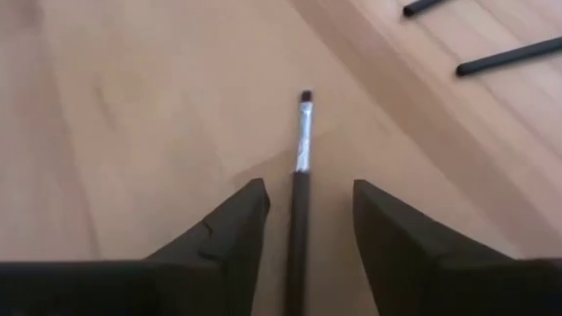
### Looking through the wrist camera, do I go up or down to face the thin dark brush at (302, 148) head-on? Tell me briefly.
The gripper should go up.

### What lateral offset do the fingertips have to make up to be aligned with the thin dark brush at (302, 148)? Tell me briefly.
Roughly 0.3 centimetres left for the thin dark brush at (302, 148).

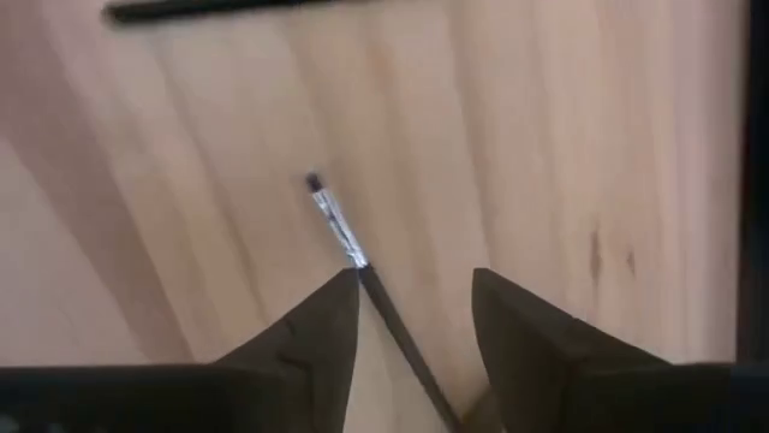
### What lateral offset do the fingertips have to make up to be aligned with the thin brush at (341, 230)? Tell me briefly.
Roughly 2.4 centimetres left for the thin brush at (341, 230).

